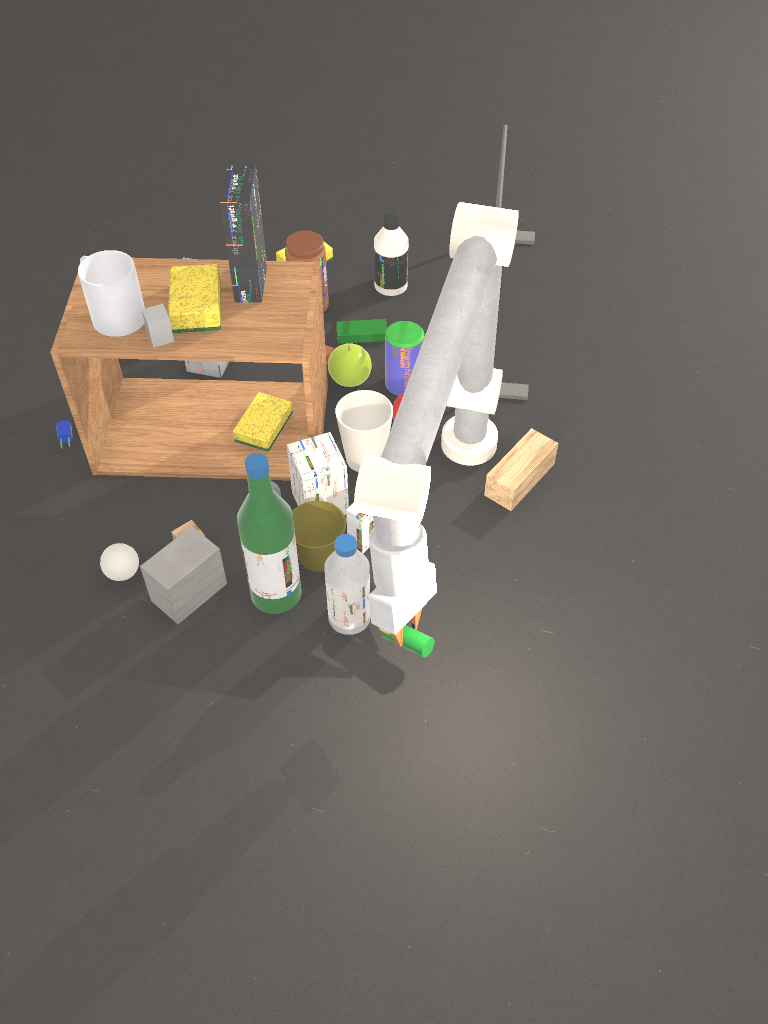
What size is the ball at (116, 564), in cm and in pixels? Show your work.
True size ≈ 5.4 cm
Edge pixels: (106, 575), (132, 549)
Apparent size = √((132 − 106)² + (575 − 549)²) = 37 px
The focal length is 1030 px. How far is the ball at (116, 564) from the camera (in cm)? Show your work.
Depth = focal length × true size / apparent size = 1030 × 5.4 / 37 = 150.3 cm
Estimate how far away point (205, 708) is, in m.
1.436
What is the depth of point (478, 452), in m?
1.684
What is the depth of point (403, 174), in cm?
221.8
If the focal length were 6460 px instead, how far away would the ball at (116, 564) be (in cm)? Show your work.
Depth = focal length × true size / apparent size = 6460 × 5.4 / 37 = 942.8 cm
